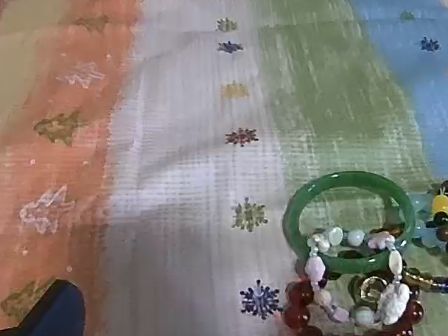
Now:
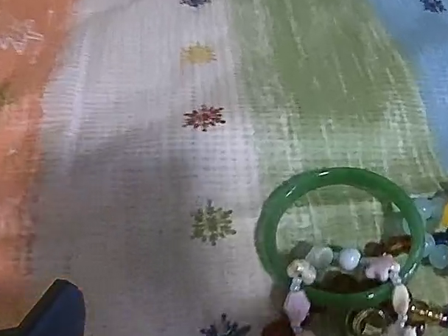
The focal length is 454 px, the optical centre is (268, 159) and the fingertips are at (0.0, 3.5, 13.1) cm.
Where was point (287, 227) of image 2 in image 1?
[308, 218]
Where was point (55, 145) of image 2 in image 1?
[121, 158]
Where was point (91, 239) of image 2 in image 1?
[151, 226]
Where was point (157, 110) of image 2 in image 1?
[203, 132]
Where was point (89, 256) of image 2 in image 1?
[150, 239]
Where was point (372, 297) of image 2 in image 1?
[373, 261]
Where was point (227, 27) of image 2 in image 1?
[257, 69]
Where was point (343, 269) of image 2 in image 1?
[351, 246]
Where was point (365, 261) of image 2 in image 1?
[368, 237]
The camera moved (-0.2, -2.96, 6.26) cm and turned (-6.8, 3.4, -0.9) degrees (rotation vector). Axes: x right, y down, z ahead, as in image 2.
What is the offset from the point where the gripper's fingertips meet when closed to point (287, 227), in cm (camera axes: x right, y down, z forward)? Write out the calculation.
In image 1: (308, 218)
Lens distortion: small
Without the rotation = (308, 218) rotated by (6.8, -3.4, 0.9) degrees = (280, 164)
Parallax in y = 164 − 227 = -63 px
Pixels from centre = 164 − 159 = 5 px
Depth = (focal length × move down − pixels from centre × move ahead) / parallax = (454 × (-2.96) − 5 × 6.26) / (-63) = (-1343.84 − 31.3) / (-63) = -1375.14 / (-63) = 21.8 cm
Right of the camera = (x − centre x) × depth / focal length = (287 − 268) × 21.8 / 454 = 0.9 cm
Down from the camera = (y − centre y) × depth / focal length = (227 − 159) × 21.8 / 454 = 3.3 cm
Offset = (right, down, depth) − fingertips = (0.9, 3.3, 21.8) − (0.0, 3.5, 13.1) = (0.9, -0.2, 8.7) cm
Would closing now pinch that exact spot? no
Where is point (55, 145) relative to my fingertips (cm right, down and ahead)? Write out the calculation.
In image 1: (121, 158)
Lens distortion: large, but it has little effect on this depth
Without the rotation = (121, 158) rotated by (6.8, -3.4, 0.9) degrees = (90, 101)
Parallax in y = 101 − 145 = -44 px
Pixels from centre = 101 − 159 = -58 px
Depth = (focal length × move down − pixels from centre × move ahead) / parallax = (454 × (-2.96) − (-58) × 6.26) / (-44) = (-1343.84 − (-363.08)) / (-44) = -980.76 / (-44) = 22.3 cm
Right of the camera ≈ -11.4 cm
Down from the camera ≈ -0.7 cm
Offset = (right, down, depth) − fingertips = (-11.4, -0.7, 22.3) − (0.0, 3.5, 13.1) = (-11.4, -4.2, 9.2) cm
Would closing now pinch that exact spot? no
